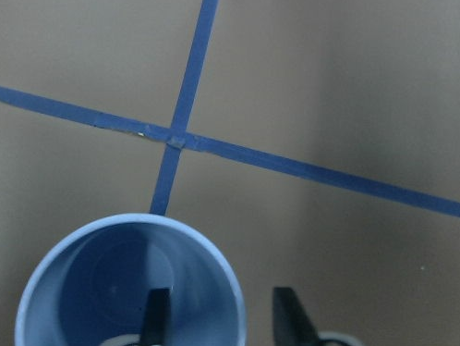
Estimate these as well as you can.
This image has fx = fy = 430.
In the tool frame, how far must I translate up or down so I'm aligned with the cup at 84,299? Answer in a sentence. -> The up/down offset of the cup at 84,299 from the tool axis, in the gripper's own frame, is 0.025 m down.
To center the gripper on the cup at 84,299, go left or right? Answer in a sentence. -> In the photo, the cup at 84,299 is found to the left of the gripper.
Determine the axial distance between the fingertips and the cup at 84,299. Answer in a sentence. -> Moving straight along its axis, the tool tip reaches the level of the cup at 84,299 after 0.066 m.
